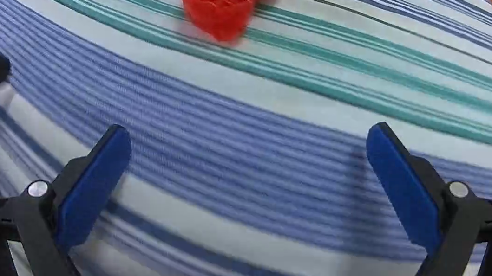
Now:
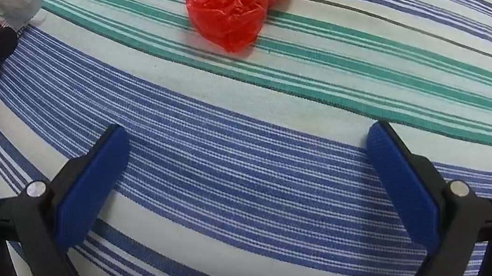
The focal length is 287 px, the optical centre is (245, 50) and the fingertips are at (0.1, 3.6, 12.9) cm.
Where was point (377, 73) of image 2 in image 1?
[356, 65]
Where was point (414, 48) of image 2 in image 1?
[394, 44]
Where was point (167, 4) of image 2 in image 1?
out of view
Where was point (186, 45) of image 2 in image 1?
[179, 33]
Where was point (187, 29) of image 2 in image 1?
[181, 19]
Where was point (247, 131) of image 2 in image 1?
[232, 112]
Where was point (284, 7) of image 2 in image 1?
[271, 1]
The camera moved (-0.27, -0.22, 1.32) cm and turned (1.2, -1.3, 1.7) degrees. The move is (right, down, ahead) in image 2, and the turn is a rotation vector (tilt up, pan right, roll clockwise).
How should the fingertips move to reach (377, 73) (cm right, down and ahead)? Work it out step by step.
Same point in image 1: (356, 65)
Lens distortion: too large to triangulate
Estimated depth ~ 13.0 cm
Right of the camera ~ 6.4 cm
Down from the camera ~ 1.1 cm
Offset = (right, down, depth) - fingertips = (6.4, 1.1, 13.0) - (0.1, 3.6, 12.9) = (6.3, -2.5, 0.1) cm
Between the fingers? no
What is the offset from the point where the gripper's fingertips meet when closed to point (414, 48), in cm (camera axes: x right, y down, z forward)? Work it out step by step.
Same point in image 1: (394, 44)
Lens distortion: too large to triangulate
Estimated depth ~ 13.9 cm
Right of the camera ~ 9.3 cm
Down from the camera ~ -0.2 cm
Offset = (right, down, depth) - fingertips = (9.3, -0.2, 13.9) - (0.1, 3.6, 12.9) = (9.2, -3.8, 1.0) cm
Between the fingers? no
